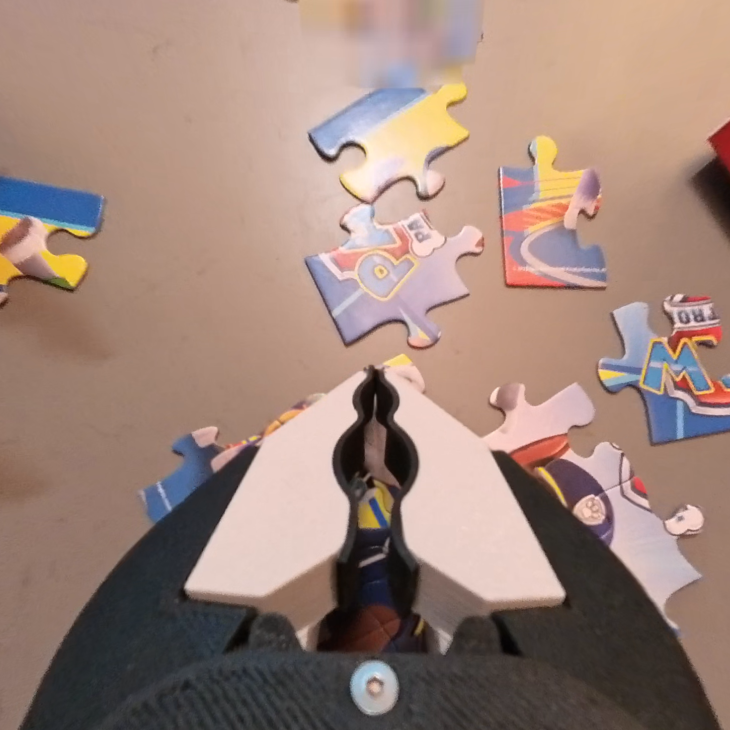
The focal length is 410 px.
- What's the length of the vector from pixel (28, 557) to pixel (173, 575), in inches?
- 5.2 in
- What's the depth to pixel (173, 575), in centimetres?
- 6.4 cm
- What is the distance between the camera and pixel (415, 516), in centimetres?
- 7.5 cm
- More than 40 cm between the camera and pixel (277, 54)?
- no
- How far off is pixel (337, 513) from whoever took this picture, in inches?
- 3.0 in
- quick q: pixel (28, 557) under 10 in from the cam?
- yes
